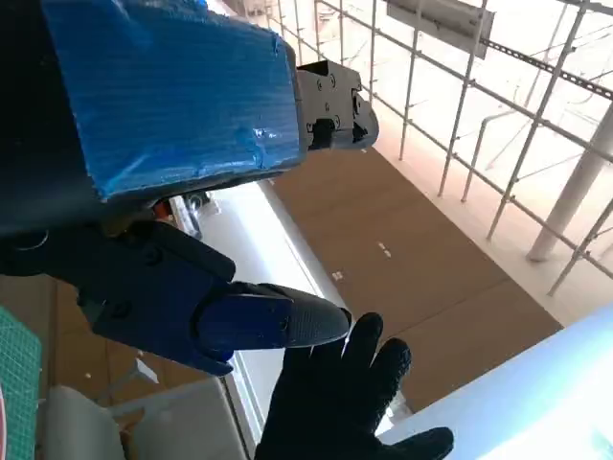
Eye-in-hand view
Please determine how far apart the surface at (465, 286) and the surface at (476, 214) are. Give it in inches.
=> 38
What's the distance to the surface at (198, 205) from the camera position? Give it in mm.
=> 3086
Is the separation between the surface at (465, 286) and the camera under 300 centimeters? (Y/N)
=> Y.
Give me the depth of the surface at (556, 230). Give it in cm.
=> 226
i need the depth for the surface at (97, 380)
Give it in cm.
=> 168
